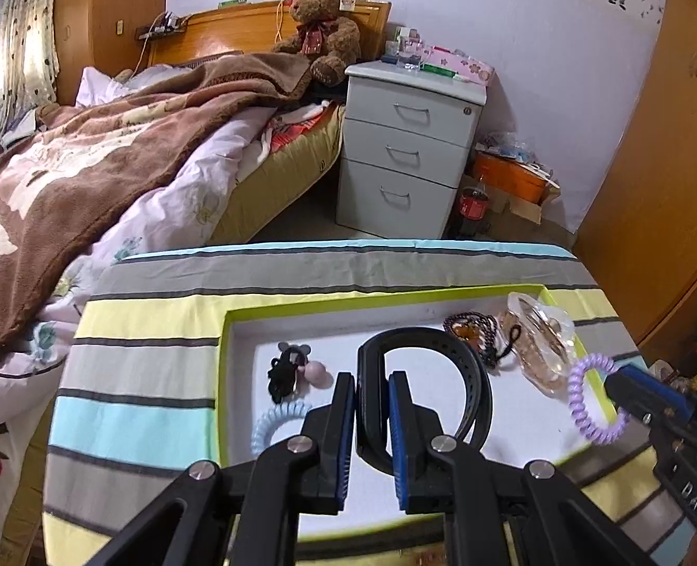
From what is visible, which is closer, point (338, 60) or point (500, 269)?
point (500, 269)

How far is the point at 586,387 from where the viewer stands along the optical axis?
203mm

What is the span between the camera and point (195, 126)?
61.5 centimetres

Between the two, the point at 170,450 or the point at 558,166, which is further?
the point at 558,166

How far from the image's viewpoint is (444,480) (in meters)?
0.064

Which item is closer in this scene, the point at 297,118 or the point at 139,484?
the point at 139,484

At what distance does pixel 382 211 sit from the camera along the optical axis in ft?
3.492

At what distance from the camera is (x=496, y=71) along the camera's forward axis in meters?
0.956

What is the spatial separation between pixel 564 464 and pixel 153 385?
0.317m

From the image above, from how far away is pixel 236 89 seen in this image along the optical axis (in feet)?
2.401

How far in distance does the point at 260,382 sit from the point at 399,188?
885 mm

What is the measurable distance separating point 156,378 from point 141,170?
54.2 centimetres

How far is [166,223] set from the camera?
435 millimetres

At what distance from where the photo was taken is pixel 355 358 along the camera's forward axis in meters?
0.230

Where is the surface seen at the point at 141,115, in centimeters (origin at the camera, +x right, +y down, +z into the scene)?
(-66.1, -53.4, 75.7)

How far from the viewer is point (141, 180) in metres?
0.505

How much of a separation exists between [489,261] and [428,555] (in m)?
0.287

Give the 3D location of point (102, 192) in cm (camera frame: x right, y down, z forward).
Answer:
(-45.8, -17.2, 44.9)

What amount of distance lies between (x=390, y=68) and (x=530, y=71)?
1.957 feet

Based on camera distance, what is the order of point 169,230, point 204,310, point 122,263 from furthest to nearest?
point 169,230 → point 122,263 → point 204,310

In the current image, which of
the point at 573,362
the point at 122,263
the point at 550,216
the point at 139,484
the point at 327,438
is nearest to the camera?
the point at 327,438

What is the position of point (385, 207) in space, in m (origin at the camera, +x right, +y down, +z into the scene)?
(0.122, -0.255, 1.051)

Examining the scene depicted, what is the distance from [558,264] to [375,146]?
71.8 cm
